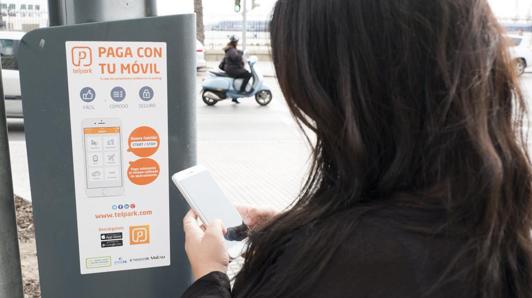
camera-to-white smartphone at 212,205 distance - 118 centimeters
